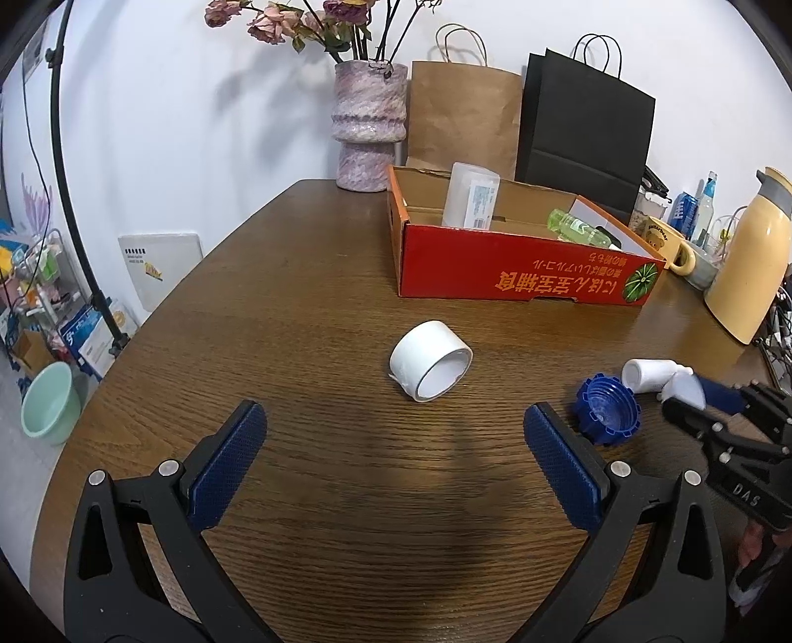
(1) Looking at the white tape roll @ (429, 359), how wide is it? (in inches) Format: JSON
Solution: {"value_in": 1.7}
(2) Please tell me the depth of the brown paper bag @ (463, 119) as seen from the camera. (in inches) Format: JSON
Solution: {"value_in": 17.4}
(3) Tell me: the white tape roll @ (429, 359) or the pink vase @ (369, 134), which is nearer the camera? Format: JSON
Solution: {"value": "white tape roll"}
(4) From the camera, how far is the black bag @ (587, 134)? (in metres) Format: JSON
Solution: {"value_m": 0.381}
